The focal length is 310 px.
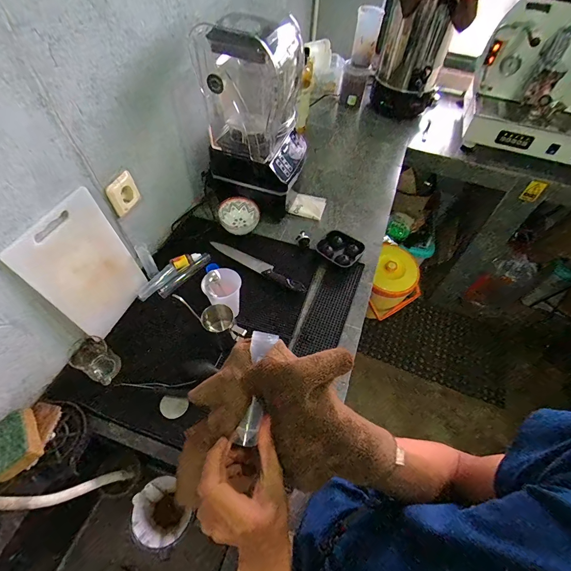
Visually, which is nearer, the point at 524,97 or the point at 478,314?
the point at 524,97

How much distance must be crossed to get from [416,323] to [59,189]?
1.91 m

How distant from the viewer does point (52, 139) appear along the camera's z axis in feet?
1.77

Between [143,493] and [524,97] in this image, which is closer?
[143,493]

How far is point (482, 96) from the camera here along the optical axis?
135.8cm

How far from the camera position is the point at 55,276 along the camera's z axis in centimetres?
60.6

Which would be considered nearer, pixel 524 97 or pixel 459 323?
pixel 524 97

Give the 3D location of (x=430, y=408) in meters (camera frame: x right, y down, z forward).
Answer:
(0.794, 0.672, 1.697)

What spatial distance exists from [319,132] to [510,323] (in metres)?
1.58

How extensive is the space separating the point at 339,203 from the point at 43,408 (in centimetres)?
97.1

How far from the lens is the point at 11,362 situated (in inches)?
23.52

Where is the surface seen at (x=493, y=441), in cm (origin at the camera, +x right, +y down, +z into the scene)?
(110.3, 82.9, 163.8)

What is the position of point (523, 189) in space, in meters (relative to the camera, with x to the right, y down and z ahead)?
(1.005, -0.404, 1.315)

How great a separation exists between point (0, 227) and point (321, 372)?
552 mm

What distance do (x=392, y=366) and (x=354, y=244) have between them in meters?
1.15

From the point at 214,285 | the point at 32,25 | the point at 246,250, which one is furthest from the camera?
the point at 246,250

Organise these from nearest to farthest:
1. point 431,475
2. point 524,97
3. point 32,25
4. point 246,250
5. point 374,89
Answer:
point 431,475 < point 32,25 < point 246,250 < point 524,97 < point 374,89

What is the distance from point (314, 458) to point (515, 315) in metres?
2.04

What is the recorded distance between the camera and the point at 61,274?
61.6cm

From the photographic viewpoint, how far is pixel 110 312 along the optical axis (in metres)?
0.75

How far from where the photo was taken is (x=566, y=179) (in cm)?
128.0

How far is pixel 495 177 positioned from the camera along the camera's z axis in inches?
51.79

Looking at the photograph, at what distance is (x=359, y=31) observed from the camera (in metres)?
1.27
